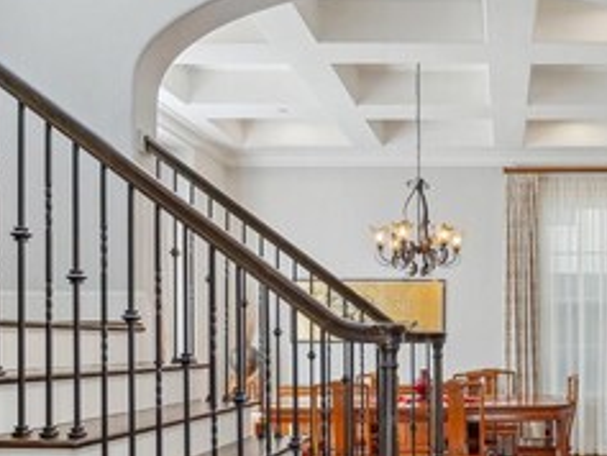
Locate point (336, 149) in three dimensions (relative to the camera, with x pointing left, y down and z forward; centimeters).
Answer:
(-39, -73, 739)

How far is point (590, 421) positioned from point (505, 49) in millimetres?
3756

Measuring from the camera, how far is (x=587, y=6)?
4.62 m

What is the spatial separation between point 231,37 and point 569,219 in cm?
363

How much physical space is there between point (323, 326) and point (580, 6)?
3502 mm

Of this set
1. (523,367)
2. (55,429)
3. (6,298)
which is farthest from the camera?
(523,367)

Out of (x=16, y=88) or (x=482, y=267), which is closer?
(x=16, y=88)

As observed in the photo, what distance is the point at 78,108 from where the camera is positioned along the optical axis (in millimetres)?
3671

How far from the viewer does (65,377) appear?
2695 mm

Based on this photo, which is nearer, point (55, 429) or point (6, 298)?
point (55, 429)

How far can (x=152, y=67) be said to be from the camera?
3815 mm

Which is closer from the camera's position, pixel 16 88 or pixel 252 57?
pixel 16 88

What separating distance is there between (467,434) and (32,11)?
3376mm

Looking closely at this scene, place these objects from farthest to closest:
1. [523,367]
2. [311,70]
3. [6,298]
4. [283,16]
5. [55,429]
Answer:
[523,367] > [311,70] > [283,16] > [6,298] > [55,429]

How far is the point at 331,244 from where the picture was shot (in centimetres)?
751

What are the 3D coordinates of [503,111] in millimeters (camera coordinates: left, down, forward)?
(-1634, -948, 5896)

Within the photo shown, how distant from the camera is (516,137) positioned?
258 inches

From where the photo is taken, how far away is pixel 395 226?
19.1 feet

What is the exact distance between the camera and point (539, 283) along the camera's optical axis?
687 centimetres

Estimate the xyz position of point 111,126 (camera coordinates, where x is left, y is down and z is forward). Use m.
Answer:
(0.77, -0.41, 3.63)

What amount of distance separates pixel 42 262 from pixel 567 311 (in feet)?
16.0

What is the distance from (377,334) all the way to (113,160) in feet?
3.40

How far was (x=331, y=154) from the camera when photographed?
295 inches
